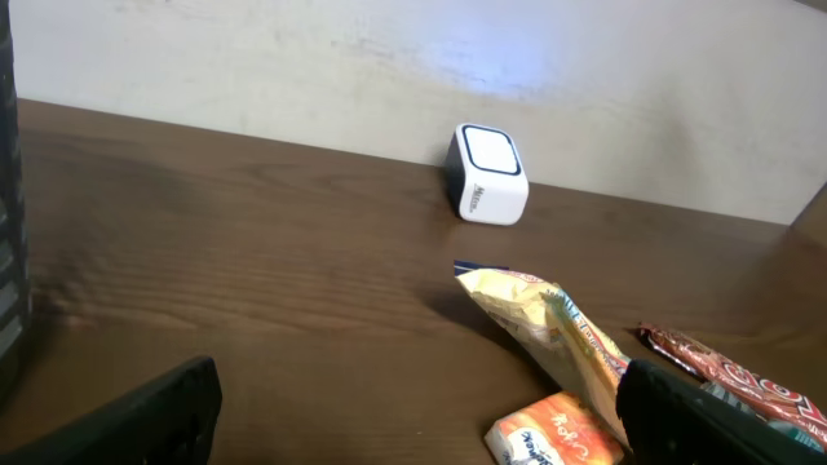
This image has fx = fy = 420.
Give the end-effector-frame move to the red snack bar, all three parts. Report lengths in m. A rough figure will do.

right 0.31m; down 0.22m; forward 0.19m

